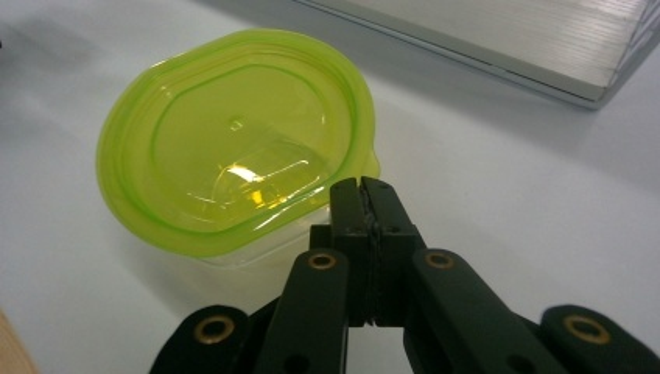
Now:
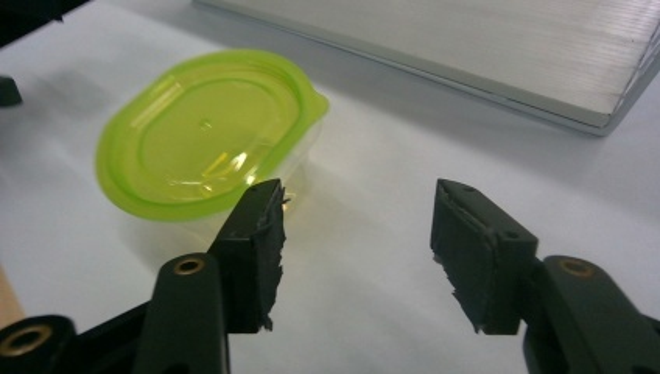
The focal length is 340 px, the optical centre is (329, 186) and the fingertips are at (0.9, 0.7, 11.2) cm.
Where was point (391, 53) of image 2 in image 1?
[389, 20]
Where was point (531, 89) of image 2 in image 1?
[530, 61]
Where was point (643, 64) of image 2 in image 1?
[635, 41]
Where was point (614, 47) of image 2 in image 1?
[607, 24]
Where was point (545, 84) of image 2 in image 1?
[544, 57]
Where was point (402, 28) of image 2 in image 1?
out of view
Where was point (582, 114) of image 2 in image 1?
[579, 87]
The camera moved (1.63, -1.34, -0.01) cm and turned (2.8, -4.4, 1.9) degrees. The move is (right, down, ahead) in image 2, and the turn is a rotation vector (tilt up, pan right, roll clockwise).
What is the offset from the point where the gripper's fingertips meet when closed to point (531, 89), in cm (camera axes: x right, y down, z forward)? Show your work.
In image 1: (530, 61)
Lens distortion: small
With the camera's turn undone = (530, 61) rotated by (-2.8, 4.4, -1.9) degrees = (559, 67)
Disparity in x = 559 - 531 = 28 px
Pixels from centre = 559 - 329 = 230 px
Depth = (focal length * move right - pixels from centre * move ahead) / disparity = (340 * 1.63 - 230 * (-0.01)) / 28 = (554.2 - (-2.3)) / 28 = 556.5 / 28 = 19.9 cm
Right of the camera: about 12.0 cm
Down from the camera: about -5.7 cm
From the fingertips = (right, down, depth) - fingertips = (12.0, -5.7, 19.9) - (0.9, 0.7, 11.2) = (11.1, -6.4, 8.7) cm
Between the fingers? no
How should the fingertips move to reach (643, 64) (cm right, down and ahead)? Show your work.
In image 1: (635, 41)
Lens distortion: small
With the camera's turn undone = (635, 41) rotated by (-2.8, 4.4, -1.9) degrees = (673, 39)
Disparity in x = 673 - 643 = 30 px
Pixels from centre = 673 - 329 = 344 px
Depth = (focal length * move right - pixels from centre * move ahead) / disparity = (340 * 1.63 - 344 * (-0.01)) / 30 = (554.2 - (-3.44)) / 30 = 557.64 / 30 = 18.6 cm
Right of the camera = (x - centre x) * depth / focal length = (643 - 329) * 18.6 / 340 = 17.2 cm
Down from the camera = (y - centre y) * depth / focal length = (64 - 186) * 18.6 / 340 = -6.7 cm
From the fingertips = (right, down, depth) - fingertips = (17.2, -6.7, 18.6) - (0.9, 0.7, 11.2) = (16.3, -7.4, 7.4) cm
Between the fingers? no
